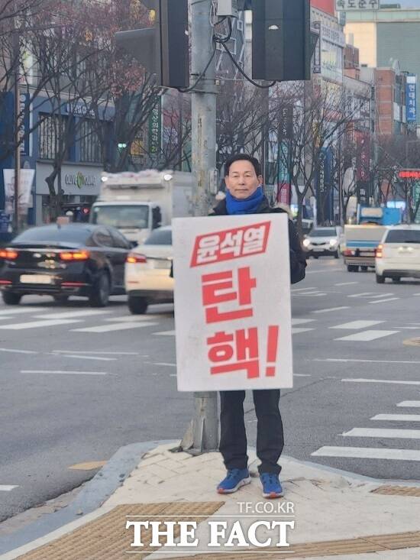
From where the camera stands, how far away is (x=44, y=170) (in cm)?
6556

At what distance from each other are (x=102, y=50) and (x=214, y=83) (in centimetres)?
3913

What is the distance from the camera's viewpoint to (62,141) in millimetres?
51219

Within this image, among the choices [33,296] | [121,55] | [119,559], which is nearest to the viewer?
[119,559]

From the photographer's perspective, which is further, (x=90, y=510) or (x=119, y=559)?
(x=90, y=510)

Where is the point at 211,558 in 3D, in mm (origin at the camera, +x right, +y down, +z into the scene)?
(5, 1169, 5750)

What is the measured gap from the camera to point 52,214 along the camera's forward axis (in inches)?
2100

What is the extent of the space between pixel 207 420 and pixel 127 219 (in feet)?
92.9

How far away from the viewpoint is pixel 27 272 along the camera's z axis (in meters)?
25.0

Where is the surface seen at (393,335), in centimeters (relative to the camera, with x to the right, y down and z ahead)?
(265, 80, 1972)

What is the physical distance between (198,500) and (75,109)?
167 feet

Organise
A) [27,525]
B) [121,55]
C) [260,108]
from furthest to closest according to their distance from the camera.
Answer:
[260,108], [121,55], [27,525]

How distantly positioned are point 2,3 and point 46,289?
13.7 m

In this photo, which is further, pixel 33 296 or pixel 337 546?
pixel 33 296

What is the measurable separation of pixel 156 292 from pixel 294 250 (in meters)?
16.3

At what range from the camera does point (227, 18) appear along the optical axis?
26.9 feet

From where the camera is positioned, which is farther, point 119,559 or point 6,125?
point 6,125

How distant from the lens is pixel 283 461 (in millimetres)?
7879

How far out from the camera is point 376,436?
10.0m

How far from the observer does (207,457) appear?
788cm

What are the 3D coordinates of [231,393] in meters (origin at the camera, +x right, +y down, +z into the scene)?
(0.11, 0.59, 7.08)

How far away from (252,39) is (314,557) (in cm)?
353

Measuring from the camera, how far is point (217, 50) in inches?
337
